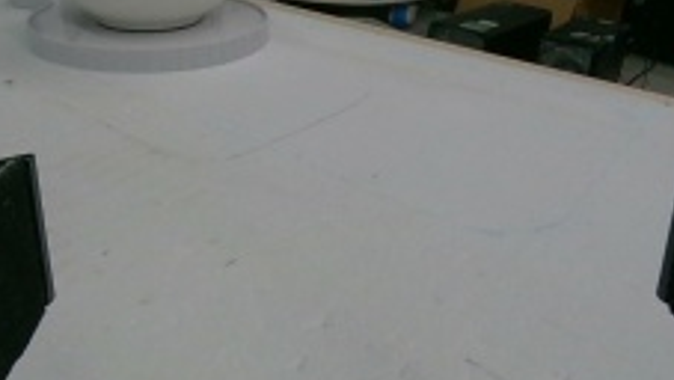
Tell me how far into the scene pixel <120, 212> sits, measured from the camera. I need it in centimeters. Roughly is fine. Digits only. 24
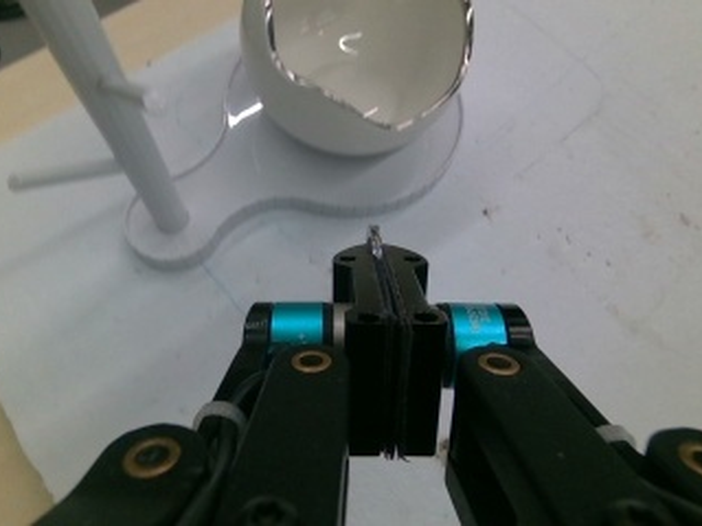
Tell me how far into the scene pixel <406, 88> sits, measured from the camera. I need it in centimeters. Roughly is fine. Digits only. 32
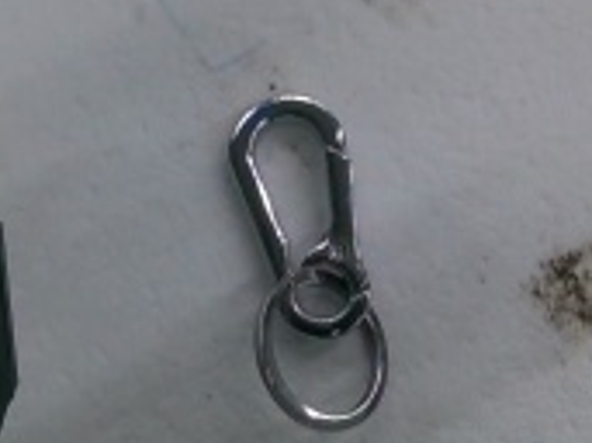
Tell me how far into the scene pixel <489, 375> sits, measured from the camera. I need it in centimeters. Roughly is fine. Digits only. 15
